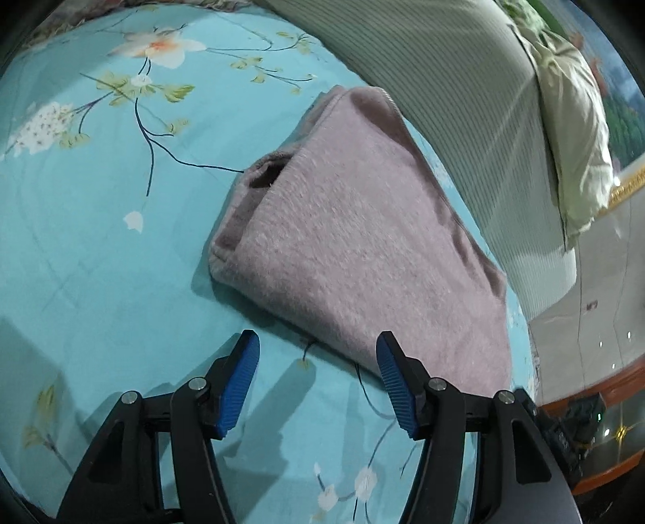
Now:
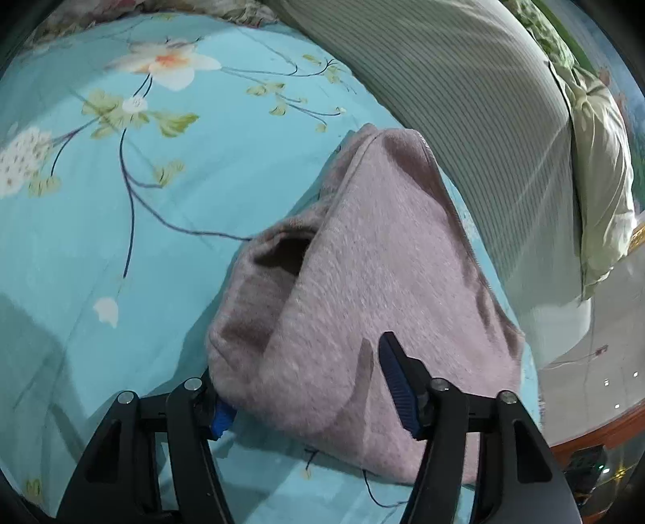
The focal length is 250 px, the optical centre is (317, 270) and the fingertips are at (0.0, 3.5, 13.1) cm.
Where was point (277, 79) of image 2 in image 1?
[255, 54]
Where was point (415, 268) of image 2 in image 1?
[385, 199]
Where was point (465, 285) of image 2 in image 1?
[439, 222]
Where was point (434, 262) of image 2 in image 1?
[405, 197]
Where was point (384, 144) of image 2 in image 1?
[352, 99]
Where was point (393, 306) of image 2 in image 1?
[364, 219]
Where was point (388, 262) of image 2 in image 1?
[356, 185]
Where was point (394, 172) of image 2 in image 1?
[362, 123]
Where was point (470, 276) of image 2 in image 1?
[443, 214]
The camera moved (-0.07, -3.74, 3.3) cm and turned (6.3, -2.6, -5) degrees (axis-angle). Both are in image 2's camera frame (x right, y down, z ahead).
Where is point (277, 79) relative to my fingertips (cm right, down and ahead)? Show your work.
Same point in image 1: (255, 54)
Lens distortion: too large to triangulate
Depth ≈ 19.9 cm
Right of the camera ≈ -4.2 cm
Down from the camera ≈ -19.7 cm
Offset = (right, down, depth) - fingertips = (-4.2, -19.7, 19.9) - (0.0, 3.5, 13.1) = (-4.2, -23.2, 6.8) cm
Between the fingers? no
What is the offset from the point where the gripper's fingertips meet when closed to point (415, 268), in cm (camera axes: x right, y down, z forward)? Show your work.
Same point in image 1: (385, 199)
Lens distortion: too large to triangulate
Depth ≈ 18.7 cm
Right of the camera ≈ 7.8 cm
Down from the camera ≈ -0.2 cm
Offset = (right, down, depth) - fingertips = (7.8, -0.2, 18.7) - (0.0, 3.5, 13.1) = (7.8, -3.7, 5.6) cm
Between the fingers? no
